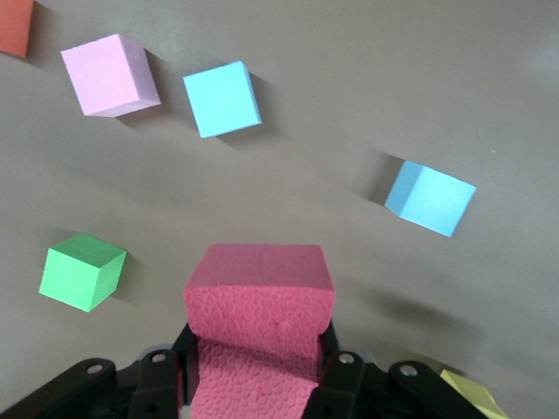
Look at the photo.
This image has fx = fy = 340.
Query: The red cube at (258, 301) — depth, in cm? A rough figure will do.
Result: 13 centimeters
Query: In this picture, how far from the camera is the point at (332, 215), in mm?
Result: 420 millimeters
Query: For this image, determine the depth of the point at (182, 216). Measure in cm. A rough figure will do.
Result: 42 centimeters
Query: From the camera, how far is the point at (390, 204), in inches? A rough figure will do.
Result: 16 inches
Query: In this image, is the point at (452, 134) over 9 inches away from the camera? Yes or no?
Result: yes
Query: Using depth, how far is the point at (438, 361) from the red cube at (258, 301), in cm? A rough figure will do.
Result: 44 centimeters
